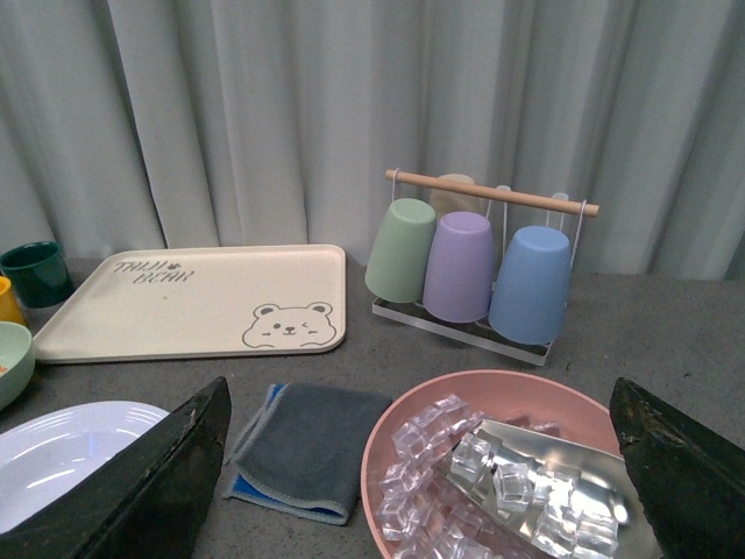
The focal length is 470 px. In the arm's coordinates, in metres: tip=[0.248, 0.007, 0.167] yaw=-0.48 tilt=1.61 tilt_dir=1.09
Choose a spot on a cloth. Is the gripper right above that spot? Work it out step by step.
Cloth: at (298, 451)
Going straight down, the gripper lands: below the picture
Offset right in the picture ≈ -0.083 m
Offset up in the picture ≈ 0.222 m
Picture right, in the arm's axes = (cos(yaw), sin(yaw)) = (cos(-0.48), sin(-0.48)) = (0.887, -0.462)
Picture up, in the arm's axes = (-sin(yaw), cos(yaw)) = (0.462, 0.887)
Move = offset right * picture right + offset up * picture up = -0.083 * (0.887, -0.462) + 0.222 * (0.462, 0.887) = (0.029, 0.235) m
Goal = tip + move = (0.248, 0.007) + (0.029, 0.235) = (0.277, 0.242) m
Length of the move = sqrt(0.029^2 + 0.235^2) = 0.237 m
Lined up (within 0.02 m)? 0.237 >= 0.02, so no
